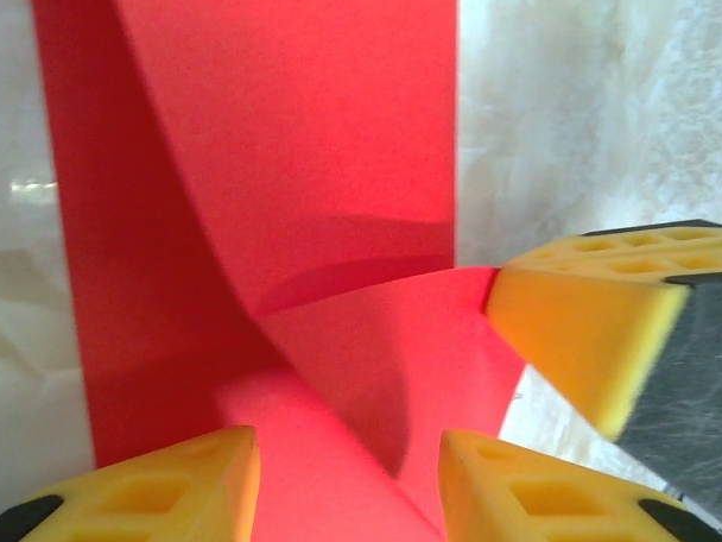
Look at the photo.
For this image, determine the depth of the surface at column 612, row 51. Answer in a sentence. It's about 19.9 centimeters away.
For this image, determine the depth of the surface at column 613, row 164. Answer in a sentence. It's about 22.3 centimeters away.
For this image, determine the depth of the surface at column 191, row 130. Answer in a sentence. It's about 8.1 centimeters away.
